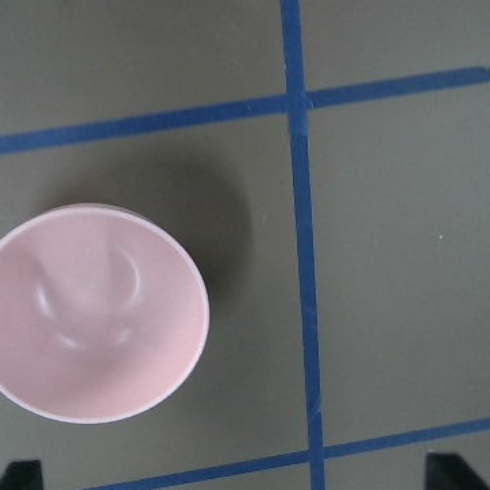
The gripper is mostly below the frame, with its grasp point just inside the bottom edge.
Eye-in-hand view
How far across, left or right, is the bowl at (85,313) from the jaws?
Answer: Left 7.1 centimetres.
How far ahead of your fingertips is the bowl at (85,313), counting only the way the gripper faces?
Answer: 20.3 centimetres.
